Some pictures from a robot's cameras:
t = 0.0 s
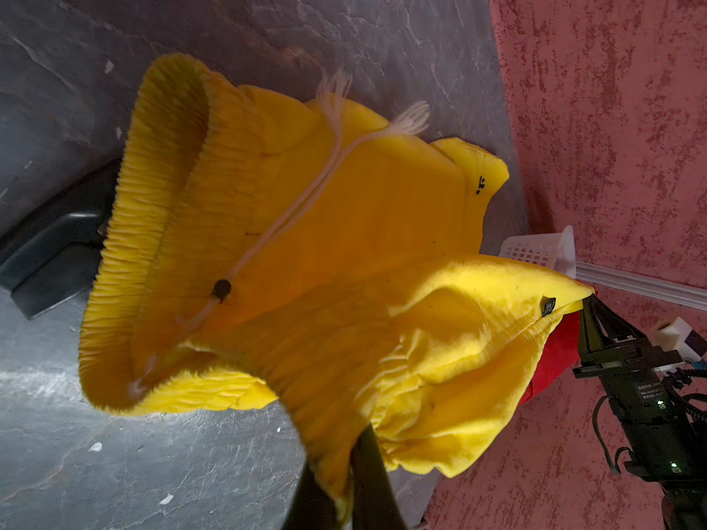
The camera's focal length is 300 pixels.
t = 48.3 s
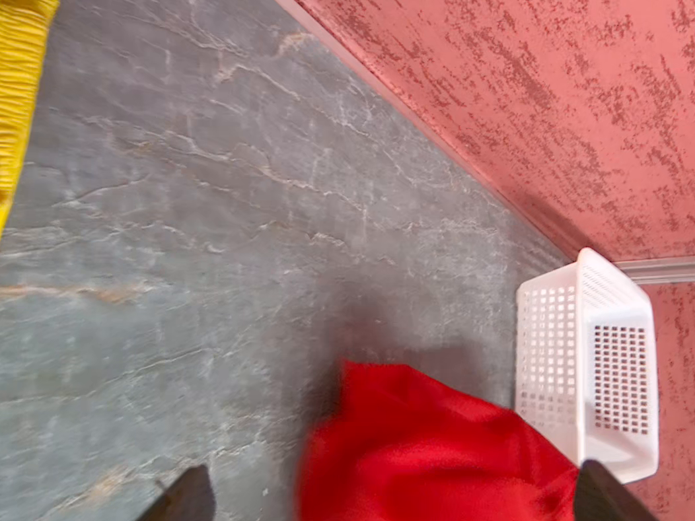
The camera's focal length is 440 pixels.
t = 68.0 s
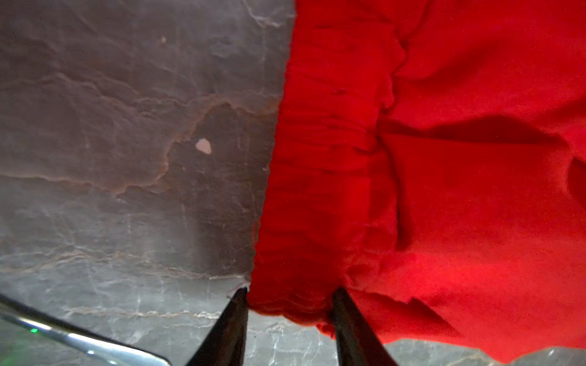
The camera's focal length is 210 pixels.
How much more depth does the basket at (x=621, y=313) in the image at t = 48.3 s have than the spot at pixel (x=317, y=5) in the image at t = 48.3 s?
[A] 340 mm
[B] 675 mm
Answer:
A
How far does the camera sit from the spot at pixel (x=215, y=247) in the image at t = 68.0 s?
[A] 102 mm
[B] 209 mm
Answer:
A
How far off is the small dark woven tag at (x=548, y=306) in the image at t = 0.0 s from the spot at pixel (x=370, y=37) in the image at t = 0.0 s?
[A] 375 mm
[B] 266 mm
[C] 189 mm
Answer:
B
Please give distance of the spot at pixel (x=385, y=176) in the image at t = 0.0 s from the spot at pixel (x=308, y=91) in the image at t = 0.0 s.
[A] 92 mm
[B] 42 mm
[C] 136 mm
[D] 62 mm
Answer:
A
